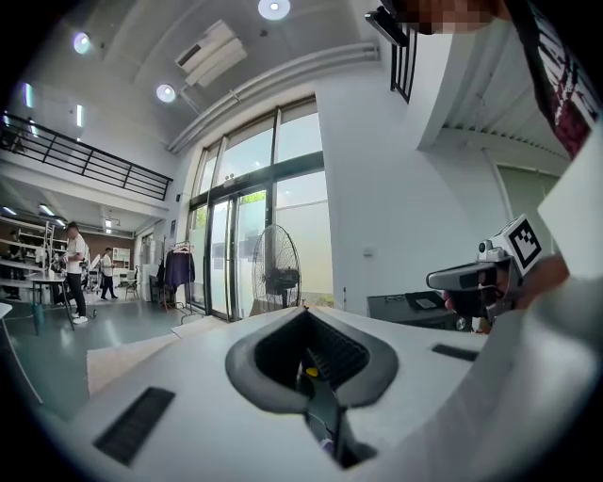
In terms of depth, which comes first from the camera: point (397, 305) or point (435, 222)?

point (397, 305)

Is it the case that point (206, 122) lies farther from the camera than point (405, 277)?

yes

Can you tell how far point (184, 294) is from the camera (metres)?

2.63 m

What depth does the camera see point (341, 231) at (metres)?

1.45 m

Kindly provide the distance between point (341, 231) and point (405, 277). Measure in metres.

0.80 m

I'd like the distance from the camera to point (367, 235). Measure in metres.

1.36 m

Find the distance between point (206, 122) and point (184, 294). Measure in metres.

4.30 m

